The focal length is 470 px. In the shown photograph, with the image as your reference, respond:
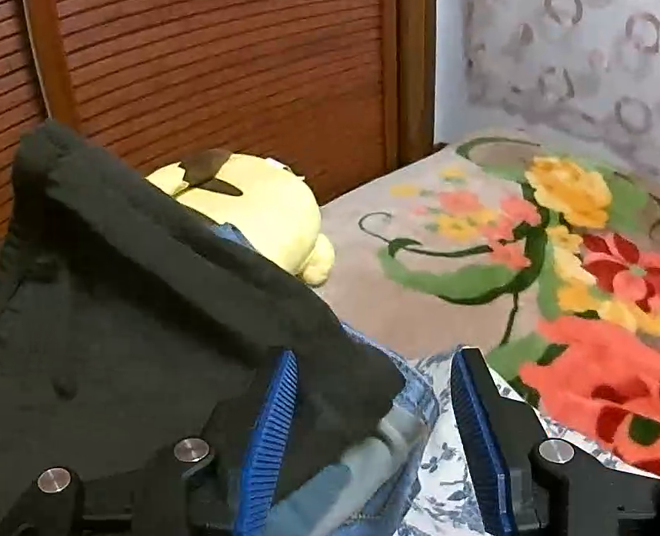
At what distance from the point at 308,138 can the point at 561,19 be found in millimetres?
1179

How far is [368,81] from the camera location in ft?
3.345

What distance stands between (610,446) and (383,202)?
0.577m

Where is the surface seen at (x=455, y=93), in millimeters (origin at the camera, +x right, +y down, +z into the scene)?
(545, -771, 1975)

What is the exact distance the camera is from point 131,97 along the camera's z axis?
26.47 inches

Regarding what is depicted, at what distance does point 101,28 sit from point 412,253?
1.959ft

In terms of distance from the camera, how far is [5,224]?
0.628m

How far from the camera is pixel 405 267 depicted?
2.404 ft

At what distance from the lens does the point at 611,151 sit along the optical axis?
60.19 inches

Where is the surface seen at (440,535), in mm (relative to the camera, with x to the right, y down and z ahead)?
(48, 125, 194)

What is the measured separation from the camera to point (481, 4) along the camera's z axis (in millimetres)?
1658

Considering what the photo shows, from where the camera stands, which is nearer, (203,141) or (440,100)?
(203,141)

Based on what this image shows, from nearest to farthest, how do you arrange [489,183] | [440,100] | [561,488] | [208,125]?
[561,488], [208,125], [489,183], [440,100]

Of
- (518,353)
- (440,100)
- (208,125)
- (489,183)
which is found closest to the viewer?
(518,353)

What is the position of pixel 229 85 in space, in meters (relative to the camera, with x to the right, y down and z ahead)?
(-0.181, -0.317, 0.790)

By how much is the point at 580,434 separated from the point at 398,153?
0.918m

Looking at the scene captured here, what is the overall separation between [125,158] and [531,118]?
1.601 m

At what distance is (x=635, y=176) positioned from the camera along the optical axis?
0.930 meters

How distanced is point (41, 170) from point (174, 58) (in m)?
0.652

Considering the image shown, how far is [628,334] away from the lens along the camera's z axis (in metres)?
0.592

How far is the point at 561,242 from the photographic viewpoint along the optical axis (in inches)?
30.04

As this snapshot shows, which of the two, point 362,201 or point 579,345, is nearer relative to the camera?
point 579,345

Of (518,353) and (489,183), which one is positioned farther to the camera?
(489,183)
